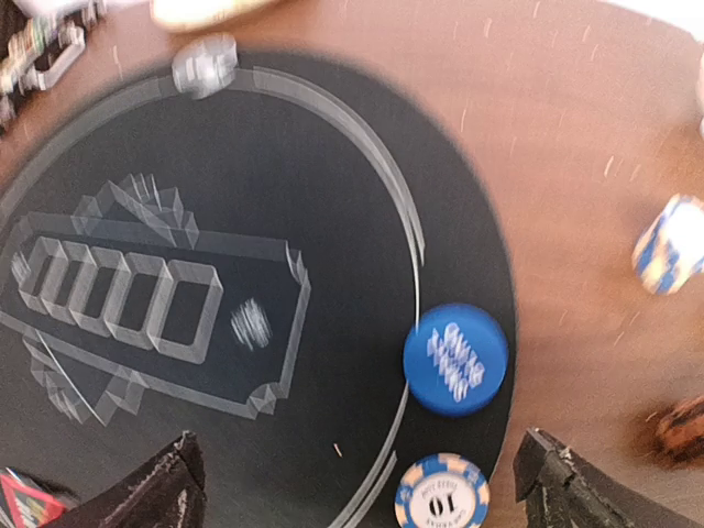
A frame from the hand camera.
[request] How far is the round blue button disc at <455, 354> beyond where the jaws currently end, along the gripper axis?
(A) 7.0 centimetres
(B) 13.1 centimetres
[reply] A
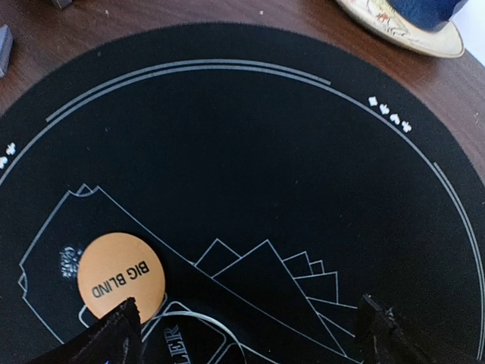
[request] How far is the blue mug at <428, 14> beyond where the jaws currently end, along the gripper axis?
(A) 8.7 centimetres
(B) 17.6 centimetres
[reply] B
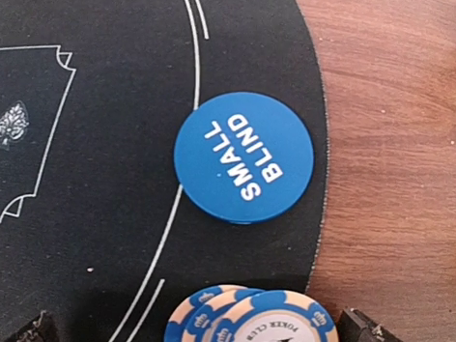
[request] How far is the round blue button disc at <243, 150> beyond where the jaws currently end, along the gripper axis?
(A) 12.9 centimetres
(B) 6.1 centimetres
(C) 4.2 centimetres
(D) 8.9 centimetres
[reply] C
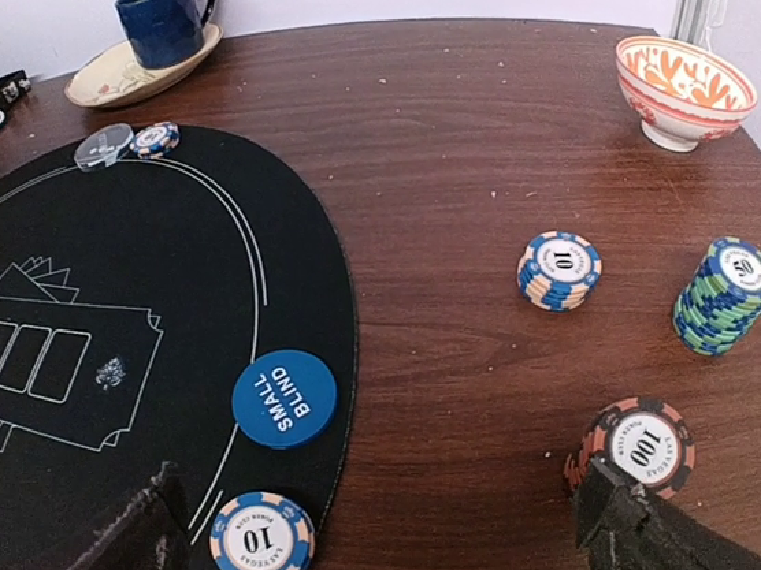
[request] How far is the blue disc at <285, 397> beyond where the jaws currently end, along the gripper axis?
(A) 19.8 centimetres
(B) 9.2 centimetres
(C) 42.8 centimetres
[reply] B
